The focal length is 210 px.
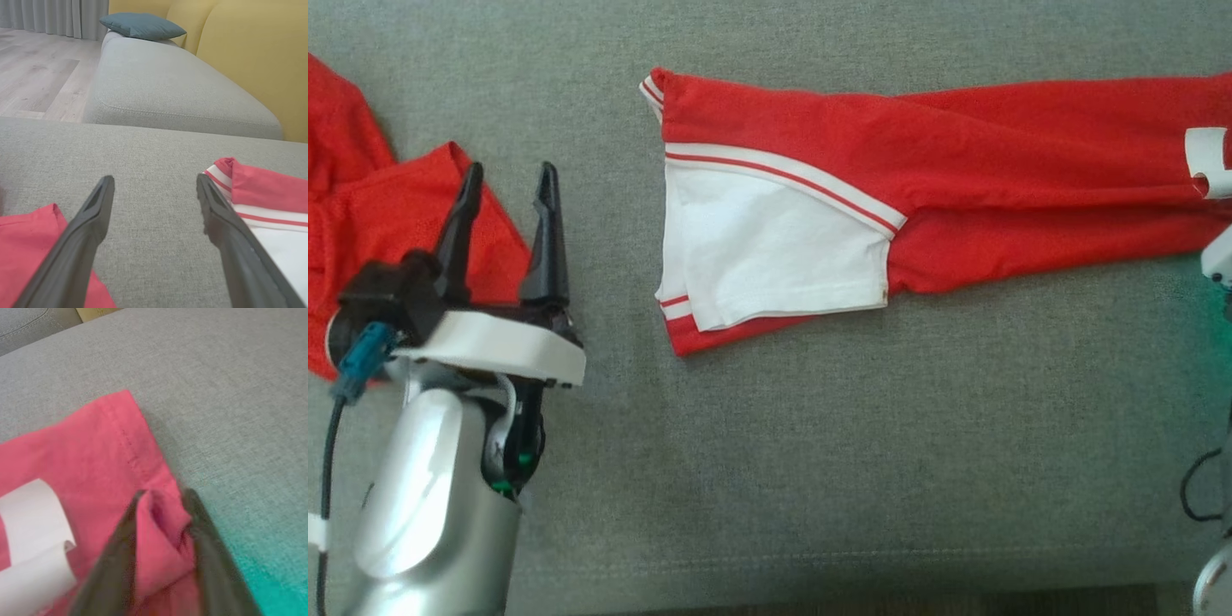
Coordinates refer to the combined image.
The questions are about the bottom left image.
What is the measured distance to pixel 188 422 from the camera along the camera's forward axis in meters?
0.124

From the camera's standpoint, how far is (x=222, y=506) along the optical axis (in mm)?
95

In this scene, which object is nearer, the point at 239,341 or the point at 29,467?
the point at 29,467

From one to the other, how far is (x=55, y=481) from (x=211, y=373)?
117mm

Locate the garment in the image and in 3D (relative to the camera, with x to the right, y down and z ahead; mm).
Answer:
[59,462], at (-48, 0, 108)

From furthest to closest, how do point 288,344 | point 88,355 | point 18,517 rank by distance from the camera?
point 88,355
point 288,344
point 18,517

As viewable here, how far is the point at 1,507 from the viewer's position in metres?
0.097

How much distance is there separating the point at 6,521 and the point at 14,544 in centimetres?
1.2

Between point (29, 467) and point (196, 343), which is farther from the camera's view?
point (196, 343)

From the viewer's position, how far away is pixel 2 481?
10.6cm

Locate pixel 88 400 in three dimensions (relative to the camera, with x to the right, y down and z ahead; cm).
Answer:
(-4.4, -4.1, 14.7)

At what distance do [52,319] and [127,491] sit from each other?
41.1cm

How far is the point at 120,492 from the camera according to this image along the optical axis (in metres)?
0.098

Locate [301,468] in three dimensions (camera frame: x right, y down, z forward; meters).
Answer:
(0.072, 0.003, 0.100)

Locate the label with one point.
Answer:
[30,522]

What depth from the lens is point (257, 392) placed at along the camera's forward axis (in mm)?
129

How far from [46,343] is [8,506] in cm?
19.1

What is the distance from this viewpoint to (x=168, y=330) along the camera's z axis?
0.607ft

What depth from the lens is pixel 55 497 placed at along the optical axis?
0.096m
